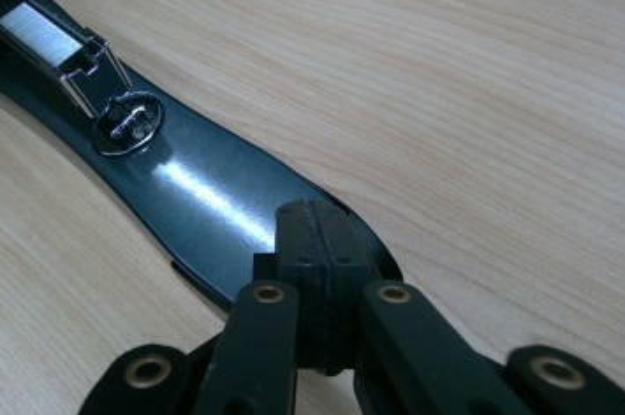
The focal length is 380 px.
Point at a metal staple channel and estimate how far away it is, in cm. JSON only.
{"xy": [48, 39], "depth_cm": 12.2}
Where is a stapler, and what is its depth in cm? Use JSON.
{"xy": [192, 192], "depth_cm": 12.6}
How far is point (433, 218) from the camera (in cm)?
13.1
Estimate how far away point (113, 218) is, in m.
0.141
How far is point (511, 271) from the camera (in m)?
0.122
